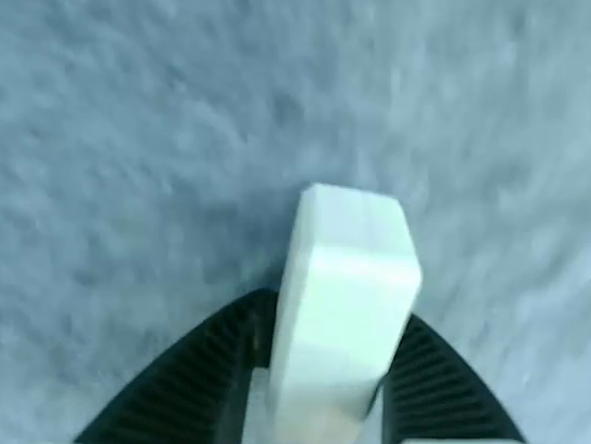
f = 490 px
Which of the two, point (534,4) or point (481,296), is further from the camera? point (481,296)
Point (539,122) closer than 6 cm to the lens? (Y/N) N
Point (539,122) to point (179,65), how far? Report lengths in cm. approx. 7.5 cm
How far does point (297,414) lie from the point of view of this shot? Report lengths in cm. approx. 11.0 cm
